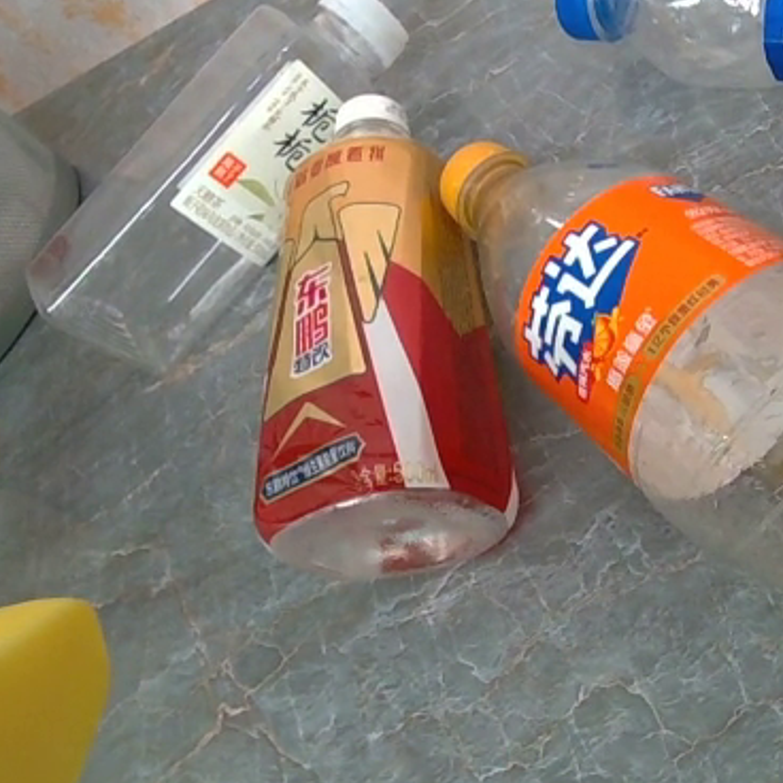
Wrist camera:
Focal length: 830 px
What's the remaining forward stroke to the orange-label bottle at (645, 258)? Around 11.2 cm forward.
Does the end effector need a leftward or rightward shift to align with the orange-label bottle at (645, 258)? Should be right.
